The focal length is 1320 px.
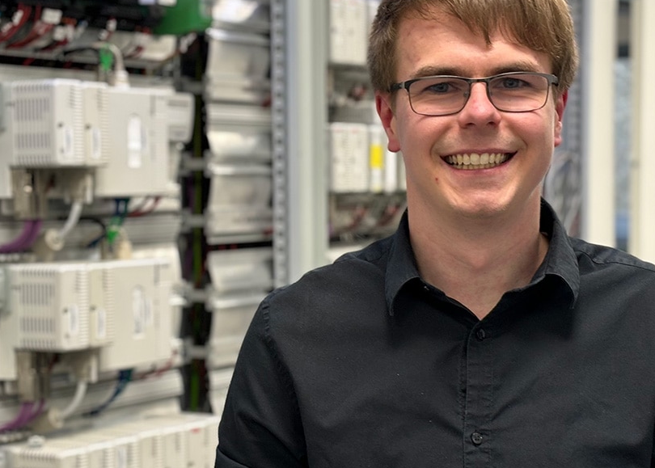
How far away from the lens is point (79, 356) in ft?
8.57

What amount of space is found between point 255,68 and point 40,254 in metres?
0.81

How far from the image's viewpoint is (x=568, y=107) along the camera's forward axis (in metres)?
3.80

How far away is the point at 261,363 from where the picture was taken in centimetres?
153

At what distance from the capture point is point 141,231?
295 cm

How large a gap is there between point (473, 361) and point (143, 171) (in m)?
1.36

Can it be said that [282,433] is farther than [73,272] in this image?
No

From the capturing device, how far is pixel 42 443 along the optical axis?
8.44 feet

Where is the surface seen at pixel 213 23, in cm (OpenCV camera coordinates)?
(-26, -48, 303)

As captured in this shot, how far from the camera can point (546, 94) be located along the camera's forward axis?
4.85 ft

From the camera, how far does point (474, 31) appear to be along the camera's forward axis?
1458 millimetres

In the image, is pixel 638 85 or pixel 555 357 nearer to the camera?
pixel 555 357

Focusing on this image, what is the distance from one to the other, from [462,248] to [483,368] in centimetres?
14

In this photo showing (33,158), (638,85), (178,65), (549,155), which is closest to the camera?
(549,155)

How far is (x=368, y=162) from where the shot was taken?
128 inches

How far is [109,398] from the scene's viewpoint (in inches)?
112

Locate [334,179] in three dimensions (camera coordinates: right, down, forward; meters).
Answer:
(0.02, -0.13, 3.15)

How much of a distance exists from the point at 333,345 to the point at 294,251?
4.80 feet

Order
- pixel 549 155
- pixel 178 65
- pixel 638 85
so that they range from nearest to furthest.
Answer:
pixel 549 155 < pixel 178 65 < pixel 638 85

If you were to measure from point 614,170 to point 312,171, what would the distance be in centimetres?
158

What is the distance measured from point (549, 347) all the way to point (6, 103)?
1.38 meters

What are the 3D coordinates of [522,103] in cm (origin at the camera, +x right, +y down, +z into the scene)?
(22, -14, 147)

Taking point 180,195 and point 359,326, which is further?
point 180,195
